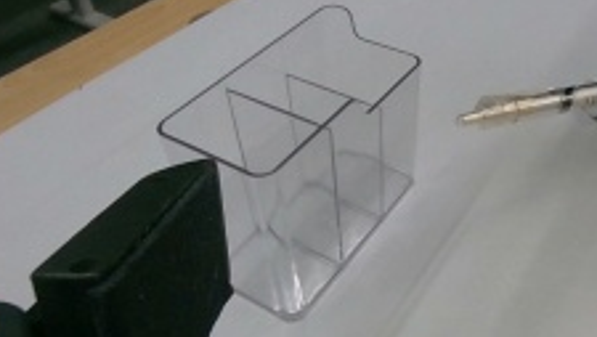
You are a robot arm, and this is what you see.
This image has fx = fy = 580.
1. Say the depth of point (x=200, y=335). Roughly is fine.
The camera is 10 cm from point (x=200, y=335).
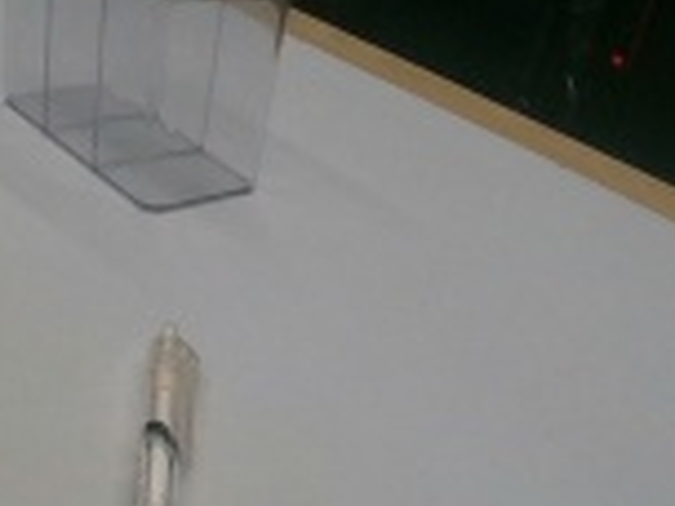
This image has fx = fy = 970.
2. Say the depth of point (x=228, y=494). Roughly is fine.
The camera is 25 cm from point (x=228, y=494).
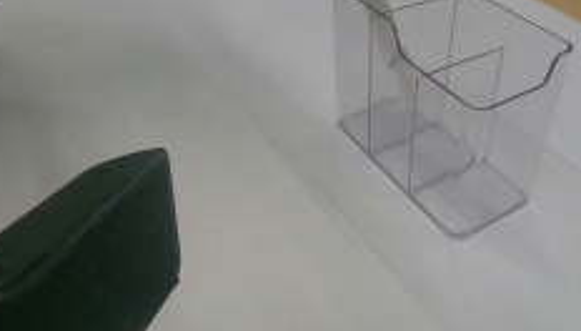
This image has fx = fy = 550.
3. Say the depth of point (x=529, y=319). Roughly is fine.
The camera is 24 cm from point (x=529, y=319).
